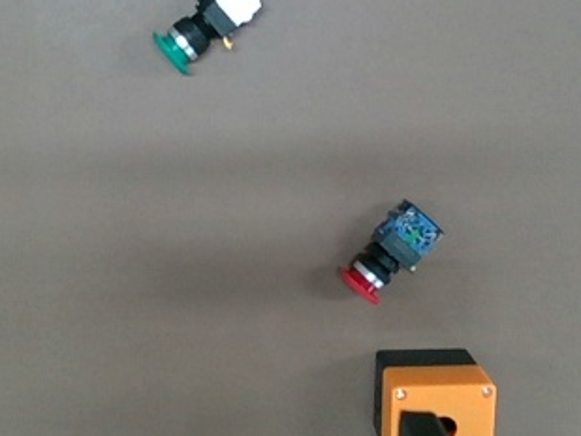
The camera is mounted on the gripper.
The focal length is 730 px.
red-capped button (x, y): x=388, y=252
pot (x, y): Not found.
